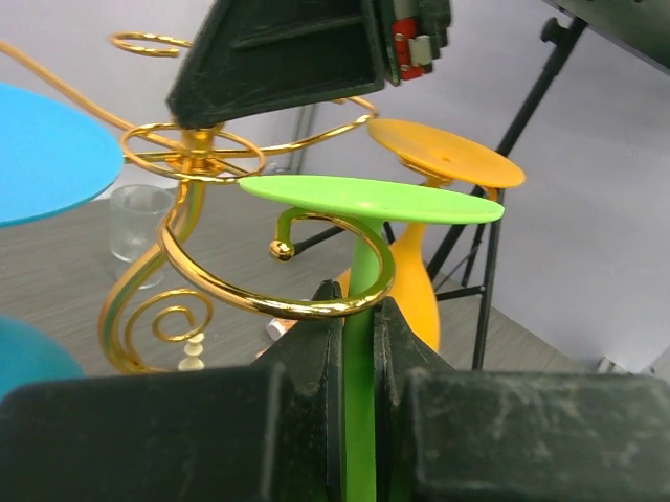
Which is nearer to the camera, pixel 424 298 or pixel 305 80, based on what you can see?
pixel 305 80

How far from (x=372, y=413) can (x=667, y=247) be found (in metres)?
0.674

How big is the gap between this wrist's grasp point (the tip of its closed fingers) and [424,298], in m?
0.087

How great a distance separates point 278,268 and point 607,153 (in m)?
0.513

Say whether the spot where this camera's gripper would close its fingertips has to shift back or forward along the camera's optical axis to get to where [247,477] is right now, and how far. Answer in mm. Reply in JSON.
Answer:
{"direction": "back", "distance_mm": 114}

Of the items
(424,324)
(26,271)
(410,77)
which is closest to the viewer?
(410,77)

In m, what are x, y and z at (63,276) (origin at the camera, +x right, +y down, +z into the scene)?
(-0.323, 0.031, 0.568)

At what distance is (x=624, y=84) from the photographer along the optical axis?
1.935 ft

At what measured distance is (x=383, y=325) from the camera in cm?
11.0

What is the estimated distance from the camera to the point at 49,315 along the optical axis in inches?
20.26

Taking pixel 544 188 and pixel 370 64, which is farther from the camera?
pixel 544 188

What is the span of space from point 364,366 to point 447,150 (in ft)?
0.440

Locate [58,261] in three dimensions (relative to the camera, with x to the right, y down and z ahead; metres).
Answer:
(-0.340, 0.014, 0.586)

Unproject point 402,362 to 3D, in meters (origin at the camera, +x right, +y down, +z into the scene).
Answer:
(0.013, 0.022, 0.087)

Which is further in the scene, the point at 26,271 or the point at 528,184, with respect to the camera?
the point at 528,184

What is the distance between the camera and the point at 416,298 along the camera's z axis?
225mm

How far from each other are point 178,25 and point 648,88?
0.679 meters

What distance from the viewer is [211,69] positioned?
165 millimetres

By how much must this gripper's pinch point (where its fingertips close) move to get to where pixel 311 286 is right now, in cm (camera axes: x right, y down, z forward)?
(-4.3, 3.3, 52.4)

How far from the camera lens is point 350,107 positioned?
2.963 feet

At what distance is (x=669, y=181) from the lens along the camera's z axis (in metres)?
0.582

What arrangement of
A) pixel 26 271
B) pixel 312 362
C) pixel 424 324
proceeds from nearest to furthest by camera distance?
pixel 312 362
pixel 424 324
pixel 26 271

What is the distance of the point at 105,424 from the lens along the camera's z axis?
0.034 m

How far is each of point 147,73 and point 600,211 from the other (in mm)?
714

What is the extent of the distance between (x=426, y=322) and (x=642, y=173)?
1.851 feet

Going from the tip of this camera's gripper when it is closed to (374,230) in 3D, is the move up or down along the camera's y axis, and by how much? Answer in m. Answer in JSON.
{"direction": "up", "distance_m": 0.025}

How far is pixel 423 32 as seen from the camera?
0.489 ft
